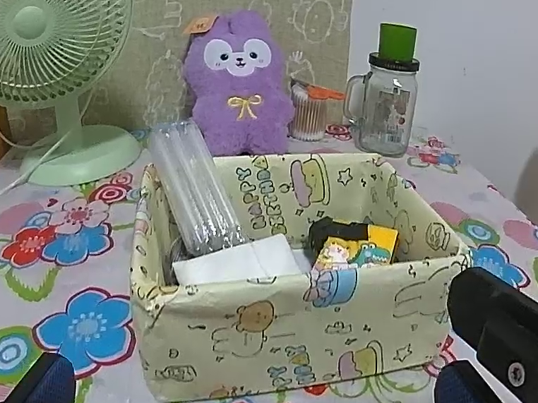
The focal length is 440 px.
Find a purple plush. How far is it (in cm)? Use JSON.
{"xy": [233, 65], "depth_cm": 54.0}
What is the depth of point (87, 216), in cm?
44.6
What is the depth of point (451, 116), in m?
0.723
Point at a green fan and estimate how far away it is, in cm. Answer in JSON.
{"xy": [37, 8], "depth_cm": 34.9}
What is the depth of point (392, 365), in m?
0.271
